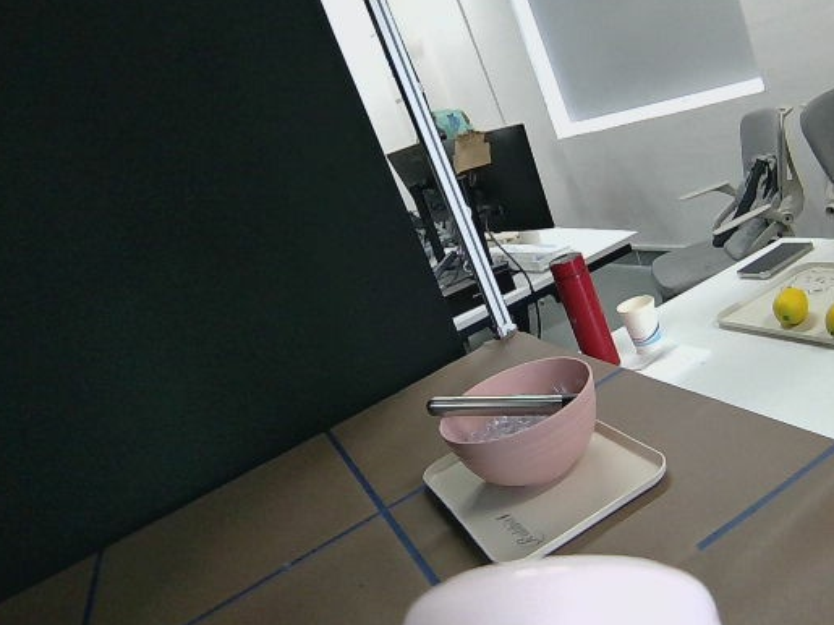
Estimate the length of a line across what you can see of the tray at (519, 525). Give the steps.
Real size ≈ 25.4 cm
Edges: (454, 513), (665, 468)
Apparent size = √((665 − 454)² + (513 − 468)²) = 216 px
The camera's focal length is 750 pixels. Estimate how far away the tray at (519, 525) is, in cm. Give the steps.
Depth = focal length × real size / apparent size = 750 × 25.4 / 216 = 88.2 cm
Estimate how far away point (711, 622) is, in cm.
12.8
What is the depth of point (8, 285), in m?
1.155
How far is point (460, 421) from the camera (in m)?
0.925
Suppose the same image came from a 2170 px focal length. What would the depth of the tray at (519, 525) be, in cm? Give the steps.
Depth = focal length × real size / apparent size = 2170 × 25.4 / 216 = 255.2 cm
